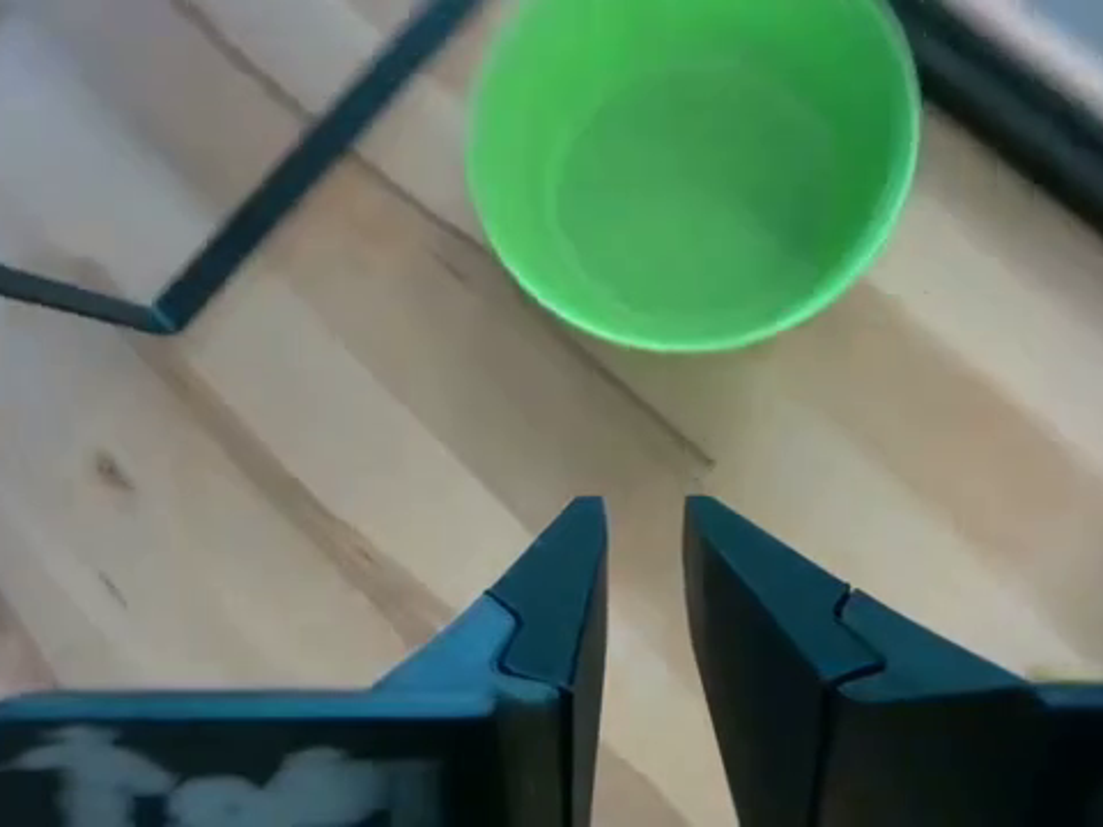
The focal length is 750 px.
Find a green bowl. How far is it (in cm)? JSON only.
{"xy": [697, 125], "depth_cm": 23.8}
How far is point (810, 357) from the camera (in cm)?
23.1
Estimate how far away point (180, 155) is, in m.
0.27
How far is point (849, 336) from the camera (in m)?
0.23
